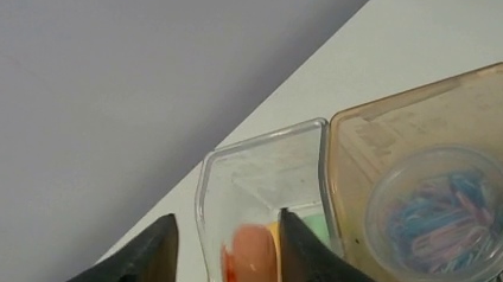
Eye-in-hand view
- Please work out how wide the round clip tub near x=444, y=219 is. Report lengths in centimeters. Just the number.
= 5.6
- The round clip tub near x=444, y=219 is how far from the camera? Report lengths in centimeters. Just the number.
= 17.7
